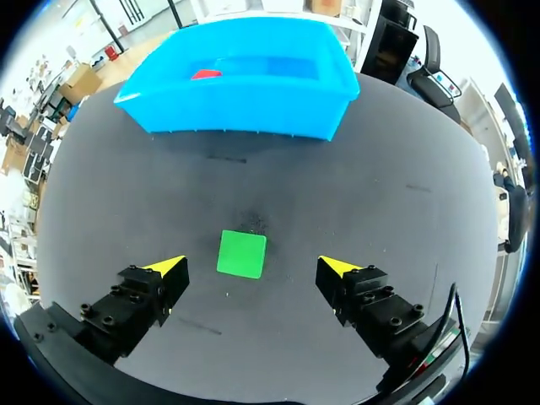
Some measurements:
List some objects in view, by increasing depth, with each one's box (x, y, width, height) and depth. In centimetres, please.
1. green square block: [217, 230, 50, 49]; 10.8 cm
2. red block: [192, 69, 31, 11]; 16.0 cm
3. blue plastic bin: [115, 17, 244, 124]; 18.3 cm

